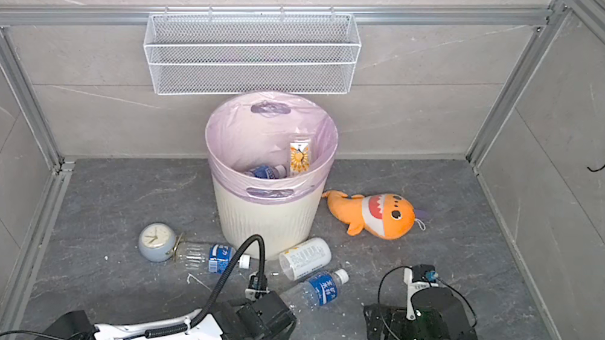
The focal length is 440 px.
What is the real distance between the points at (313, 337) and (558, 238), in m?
0.595
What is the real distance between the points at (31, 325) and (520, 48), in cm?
124.2
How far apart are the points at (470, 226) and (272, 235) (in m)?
0.529
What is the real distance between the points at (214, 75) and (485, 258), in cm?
77.4
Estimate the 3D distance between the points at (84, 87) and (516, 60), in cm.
103.6
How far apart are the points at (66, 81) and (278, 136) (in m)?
0.537
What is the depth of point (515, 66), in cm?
104.0
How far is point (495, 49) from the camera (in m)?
1.004
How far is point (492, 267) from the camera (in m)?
1.019
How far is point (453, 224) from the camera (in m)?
1.096
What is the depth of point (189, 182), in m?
1.179
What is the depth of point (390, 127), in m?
1.187
